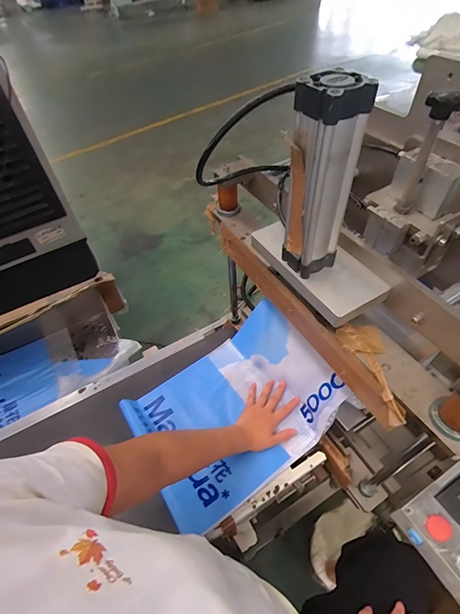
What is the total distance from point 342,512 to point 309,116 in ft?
4.082

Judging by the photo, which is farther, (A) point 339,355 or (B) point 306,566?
(B) point 306,566

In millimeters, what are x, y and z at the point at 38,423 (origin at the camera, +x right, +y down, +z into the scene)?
(-420, 255, 724)

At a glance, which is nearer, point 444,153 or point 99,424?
point 444,153

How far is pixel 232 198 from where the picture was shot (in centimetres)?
69.2

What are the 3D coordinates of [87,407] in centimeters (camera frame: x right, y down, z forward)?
(-32.3, 22.7, 74.9)

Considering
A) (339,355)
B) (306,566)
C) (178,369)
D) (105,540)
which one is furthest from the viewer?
(306,566)

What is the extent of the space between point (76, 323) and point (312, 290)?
0.862 metres

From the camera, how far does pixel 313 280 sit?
0.494 m

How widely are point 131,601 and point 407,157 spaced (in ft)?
2.153

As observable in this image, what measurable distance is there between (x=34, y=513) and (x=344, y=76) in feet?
1.572

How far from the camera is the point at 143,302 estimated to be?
6.782 ft

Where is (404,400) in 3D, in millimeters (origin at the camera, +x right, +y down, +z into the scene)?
(228, 122, 432)

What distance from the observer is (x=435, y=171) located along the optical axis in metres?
0.519

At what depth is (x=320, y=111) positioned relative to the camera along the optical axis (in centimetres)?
32.9

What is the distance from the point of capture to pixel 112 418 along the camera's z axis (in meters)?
0.728

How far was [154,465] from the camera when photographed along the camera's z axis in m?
0.446

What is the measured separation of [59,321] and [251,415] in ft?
2.347

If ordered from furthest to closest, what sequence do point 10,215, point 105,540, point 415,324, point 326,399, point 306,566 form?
point 10,215, point 306,566, point 326,399, point 415,324, point 105,540

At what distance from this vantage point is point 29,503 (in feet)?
0.836

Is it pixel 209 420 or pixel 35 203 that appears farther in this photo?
pixel 35 203

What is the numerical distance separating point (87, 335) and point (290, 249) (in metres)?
0.816

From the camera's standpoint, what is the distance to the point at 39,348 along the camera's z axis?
1.004 meters
